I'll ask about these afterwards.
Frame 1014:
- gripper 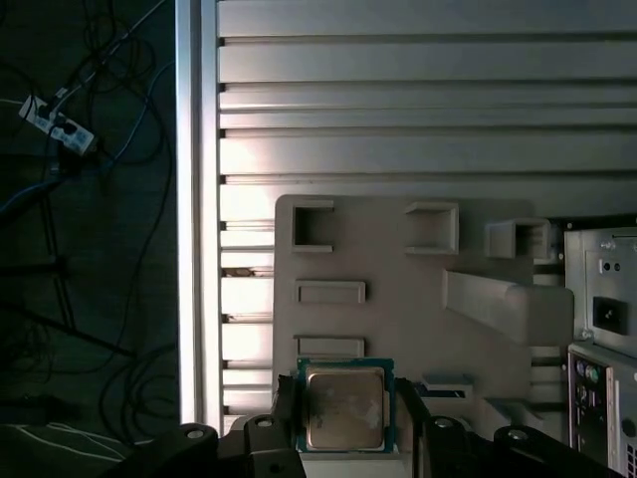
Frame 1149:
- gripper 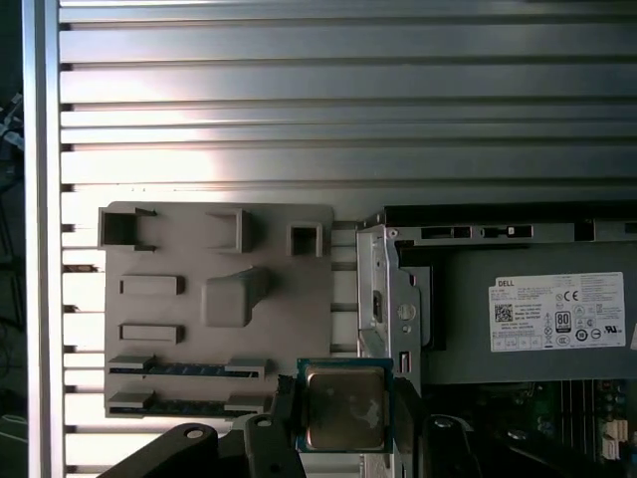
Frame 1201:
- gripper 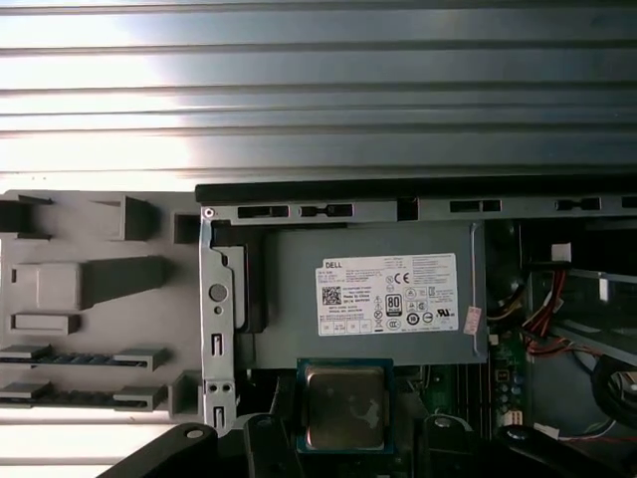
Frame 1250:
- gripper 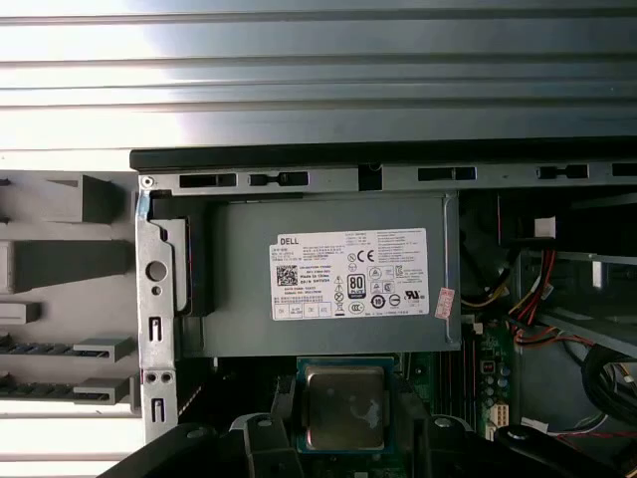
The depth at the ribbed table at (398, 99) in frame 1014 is 34 centimeters.
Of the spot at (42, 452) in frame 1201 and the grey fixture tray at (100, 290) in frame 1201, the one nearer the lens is the grey fixture tray at (100, 290) in frame 1201.
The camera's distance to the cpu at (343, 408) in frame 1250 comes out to 15 centimeters.
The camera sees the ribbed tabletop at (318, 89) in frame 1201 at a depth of 37 centimeters.
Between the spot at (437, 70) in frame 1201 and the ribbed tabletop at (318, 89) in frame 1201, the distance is 11 centimeters.
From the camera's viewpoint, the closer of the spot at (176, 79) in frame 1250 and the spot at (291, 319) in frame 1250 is the spot at (291, 319) in frame 1250.
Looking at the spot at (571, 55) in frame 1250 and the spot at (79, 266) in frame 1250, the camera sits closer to the spot at (79, 266) in frame 1250.
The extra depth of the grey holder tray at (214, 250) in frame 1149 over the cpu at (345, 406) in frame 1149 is 22 centimeters.
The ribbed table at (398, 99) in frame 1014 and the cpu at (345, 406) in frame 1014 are 27 centimeters apart.
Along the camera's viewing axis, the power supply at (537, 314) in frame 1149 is 22 centimeters out.
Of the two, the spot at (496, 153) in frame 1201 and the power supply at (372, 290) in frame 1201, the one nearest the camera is the power supply at (372, 290) in frame 1201.
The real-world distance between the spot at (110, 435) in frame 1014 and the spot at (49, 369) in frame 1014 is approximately 27 centimeters.
